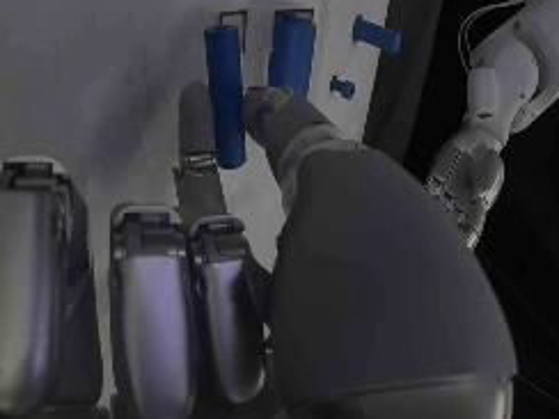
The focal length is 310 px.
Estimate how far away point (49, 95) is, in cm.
10.2
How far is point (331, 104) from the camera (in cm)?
28.4
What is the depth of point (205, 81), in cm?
16.4
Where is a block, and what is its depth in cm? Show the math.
Position in the image: (292, 49)
Opposite edges: (272, 51), (313, 58)
Apparent size = √((313 - 272)² + (58 - 51)²) = 42 px
Actual size ≈ 2.5 cm
Depth = focal length × actual size / apparent size = 310 × 2.5 / 42 = 18.5 cm
